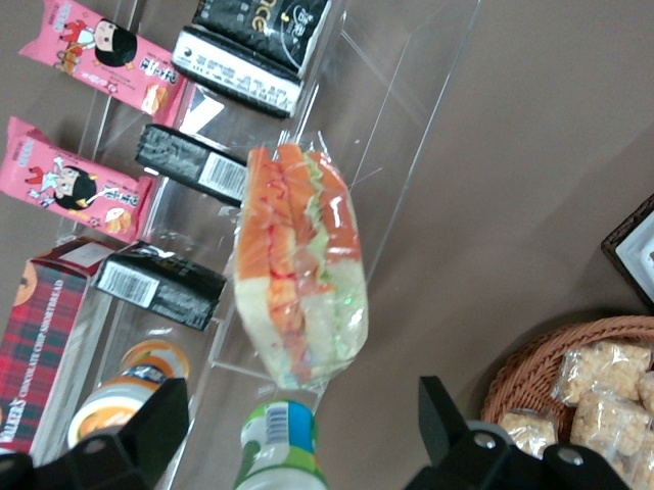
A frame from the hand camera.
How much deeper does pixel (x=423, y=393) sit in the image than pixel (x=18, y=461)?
1.4in farther.
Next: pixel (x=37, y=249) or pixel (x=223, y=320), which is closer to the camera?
Pixel (x=223, y=320) is nearer the lens.
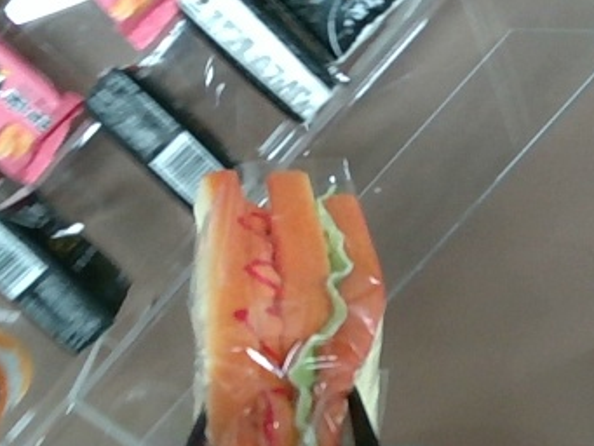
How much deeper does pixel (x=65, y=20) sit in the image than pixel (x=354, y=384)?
10.7in farther.
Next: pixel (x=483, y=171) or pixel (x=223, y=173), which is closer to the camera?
Pixel (x=223, y=173) is nearer the lens.
